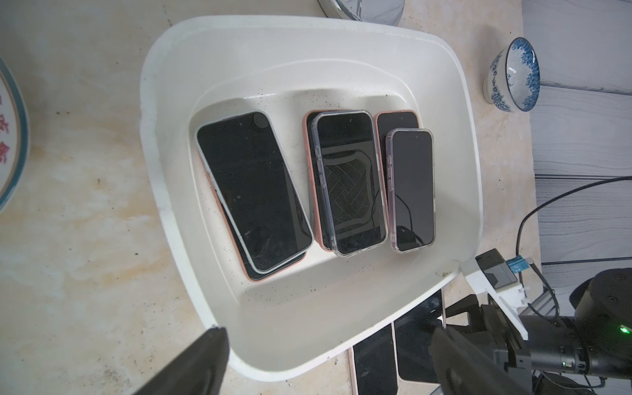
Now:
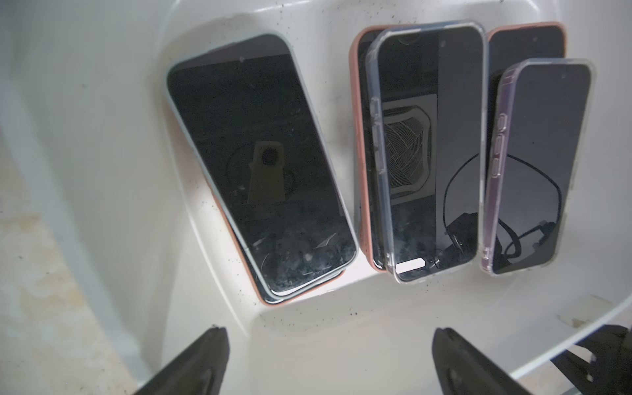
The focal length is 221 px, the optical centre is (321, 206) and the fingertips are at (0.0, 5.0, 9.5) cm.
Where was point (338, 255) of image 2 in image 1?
[300, 242]
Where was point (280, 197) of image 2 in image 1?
[263, 204]
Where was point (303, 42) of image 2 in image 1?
[275, 113]
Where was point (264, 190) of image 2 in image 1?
[252, 198]
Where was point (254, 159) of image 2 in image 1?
[247, 179]
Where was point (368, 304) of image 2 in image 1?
[323, 282]
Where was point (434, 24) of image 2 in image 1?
[345, 110]
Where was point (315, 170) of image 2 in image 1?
[284, 187]
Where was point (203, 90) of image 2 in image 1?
[218, 139]
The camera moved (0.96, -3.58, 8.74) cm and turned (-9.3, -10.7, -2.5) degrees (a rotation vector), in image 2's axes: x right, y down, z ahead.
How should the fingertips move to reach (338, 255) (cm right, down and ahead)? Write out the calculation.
Same point in image 1: (300, 242)
Lens distortion: small
With the camera's turn undone = (300, 242) rotated by (9.3, 10.7, 2.5) degrees = (341, 206)
Disparity in y = 206 − 255 = -49 px
Pixels from centre = 206 − 206 = 0 px
Depth = (focal length × move down − pixels from centre × move ahead) ÷ disparity = (221 × (-3.58) − 0 × 8.74) ÷ (-49) = (-791.18 − 0) ÷ (-49) = -791.18 ÷ (-49) = 16.1 cm
Right of the camera ≈ 1.2 cm
Down from the camera ≈ 3.4 cm
From the fingertips = (right, down, depth) − fingertips = (1.2, 3.4, 16.1) − (0.0, 5.0, 9.5) = (1.2, -1.6, 6.6) cm
Would closing now pinch that exact spot? no
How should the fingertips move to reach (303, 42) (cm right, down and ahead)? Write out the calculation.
Same point in image 1: (275, 113)
Lens distortion: small
With the camera's turn undone = (275, 113) rotated by (9.3, 10.7, 2.5) degrees = (320, 69)
Disparity in y = 69 − 42 = 27 px
Pixels from centre = 69 − 206 = -137 px
Depth = (focal length × move down − pixels from centre × move ahead) ÷ disparity = (221 × (-3.58) − (-137) × 8.74) ÷ 27 = (-791.18 − (-1197.38)) ÷ 27 = 406.2 ÷ 27 = 15.0 cm
Right of the camera ≈ -1.3 cm
Down from the camera ≈ -10.4 cm
From the fingertips = (right, down, depth) − fingertips = (-1.3, -10.4, 15.0) − (0.0, 5.0, 9.5) = (-1.3, -15.4, 5.5) cm
Would closing now pinch that exact spot? no
